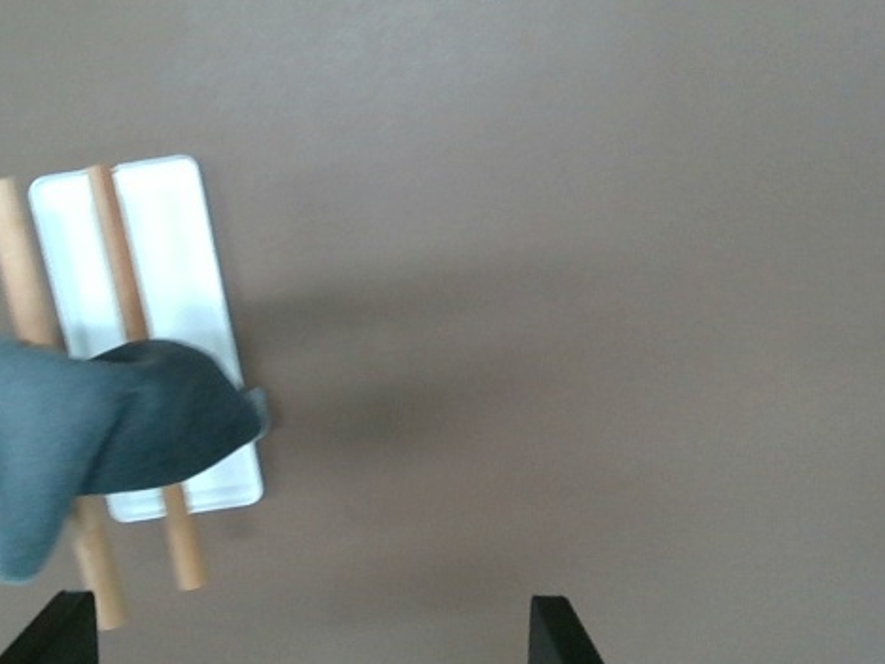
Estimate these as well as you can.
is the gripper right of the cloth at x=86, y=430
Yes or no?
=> yes
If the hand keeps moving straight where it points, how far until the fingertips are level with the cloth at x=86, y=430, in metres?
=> 0.164 m
